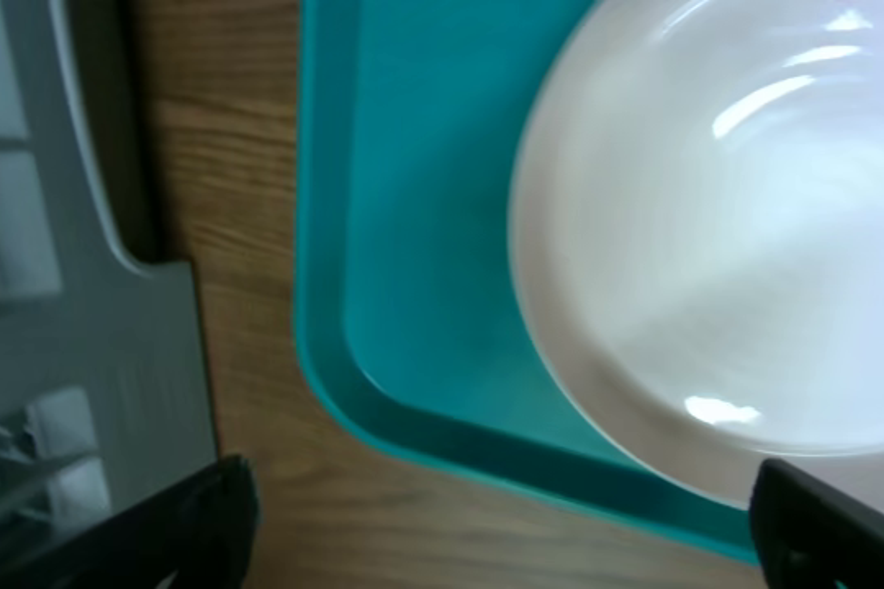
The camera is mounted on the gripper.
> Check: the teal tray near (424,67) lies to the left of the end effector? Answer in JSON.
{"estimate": true}
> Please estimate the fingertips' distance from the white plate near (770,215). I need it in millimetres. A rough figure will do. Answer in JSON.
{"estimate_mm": 128}
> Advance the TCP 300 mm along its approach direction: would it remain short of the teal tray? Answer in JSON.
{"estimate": false}
